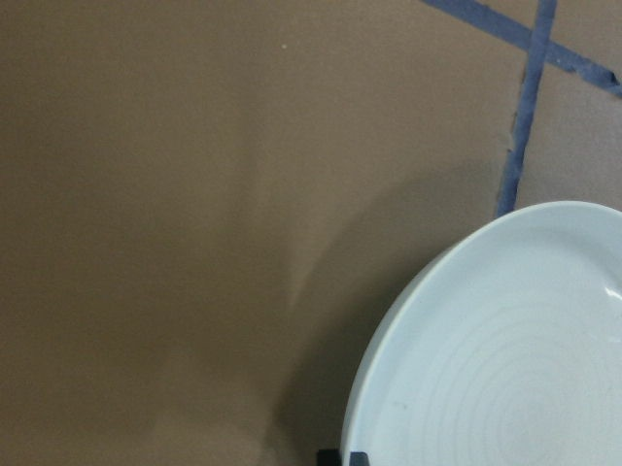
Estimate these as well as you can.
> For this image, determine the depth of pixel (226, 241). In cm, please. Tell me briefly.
From the lens, pixel (226, 241) is about 15.5 cm away.
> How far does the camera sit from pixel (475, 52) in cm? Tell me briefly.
Relative to the camera, pixel (475, 52) sits at a depth of 18.5 cm.
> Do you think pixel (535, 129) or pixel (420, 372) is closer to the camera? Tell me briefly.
Between pixel (420, 372) and pixel (535, 129), the nearer to the camera turns out to be pixel (420, 372).
